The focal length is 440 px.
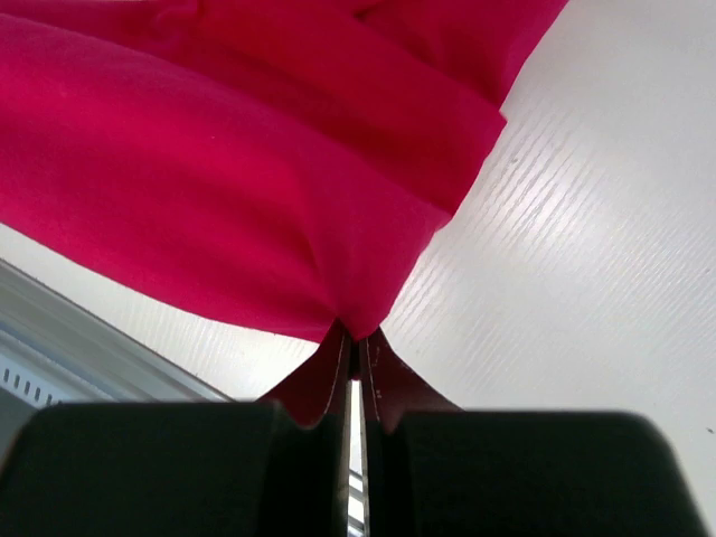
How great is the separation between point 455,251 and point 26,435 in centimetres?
25.4

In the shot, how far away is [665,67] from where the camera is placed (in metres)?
0.21

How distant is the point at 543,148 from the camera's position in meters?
0.24

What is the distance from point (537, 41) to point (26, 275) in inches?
15.92

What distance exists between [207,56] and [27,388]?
1.153 feet

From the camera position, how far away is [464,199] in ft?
0.84

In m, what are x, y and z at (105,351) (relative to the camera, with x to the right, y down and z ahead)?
(-0.206, 0.066, 0.360)

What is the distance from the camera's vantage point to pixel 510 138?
24.0cm

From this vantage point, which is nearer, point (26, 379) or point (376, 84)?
point (376, 84)

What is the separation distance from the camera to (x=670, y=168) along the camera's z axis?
0.23m

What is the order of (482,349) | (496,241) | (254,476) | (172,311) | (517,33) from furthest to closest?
(172,311) → (482,349) → (496,241) → (517,33) → (254,476)

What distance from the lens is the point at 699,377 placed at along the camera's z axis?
0.858 feet

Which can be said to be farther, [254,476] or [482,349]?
[482,349]

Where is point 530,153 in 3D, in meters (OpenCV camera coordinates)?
(0.100, -0.067, 0.240)

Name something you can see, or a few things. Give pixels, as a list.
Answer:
- t-shirt [225, 190]

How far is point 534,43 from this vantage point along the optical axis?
0.22 meters

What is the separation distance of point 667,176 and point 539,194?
0.215ft

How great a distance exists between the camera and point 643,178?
0.760 feet
